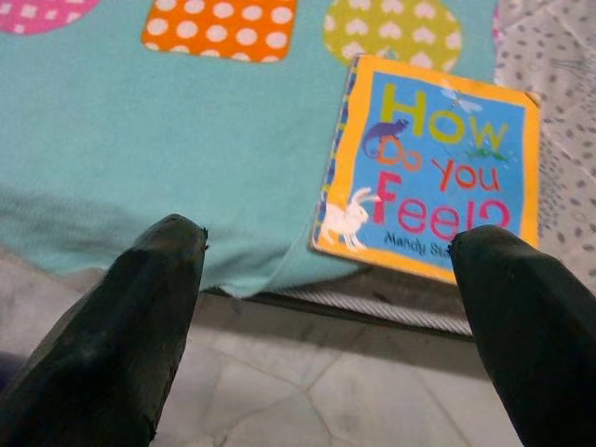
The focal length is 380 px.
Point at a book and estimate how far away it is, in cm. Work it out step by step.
Location: (434, 167)
Edges: (332, 151), (536, 200)
Apparent size = sqrt((536 - 332)^2 + (200 - 151)^2) = 210 px
Actual size ≈ 14.4 cm
Depth = focal length * actual size / apparent size = 380 * 14.4 / 210 = 26.1 cm
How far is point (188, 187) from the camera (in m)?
0.261
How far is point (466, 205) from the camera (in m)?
0.258
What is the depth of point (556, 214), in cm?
26.7
